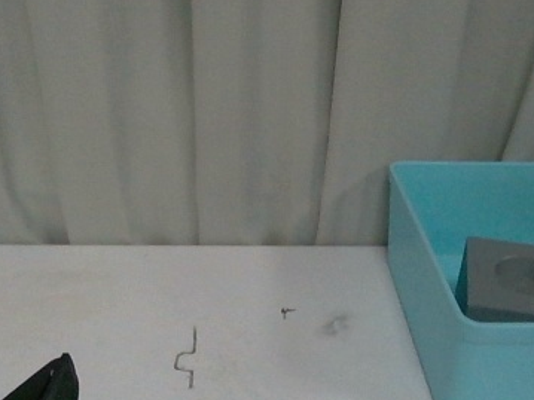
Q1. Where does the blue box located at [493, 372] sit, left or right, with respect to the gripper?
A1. Right.

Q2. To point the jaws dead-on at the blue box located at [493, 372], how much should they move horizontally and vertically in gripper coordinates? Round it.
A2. Right by 14cm and down by 19cm.

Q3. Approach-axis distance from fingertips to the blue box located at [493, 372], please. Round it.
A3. 20cm.

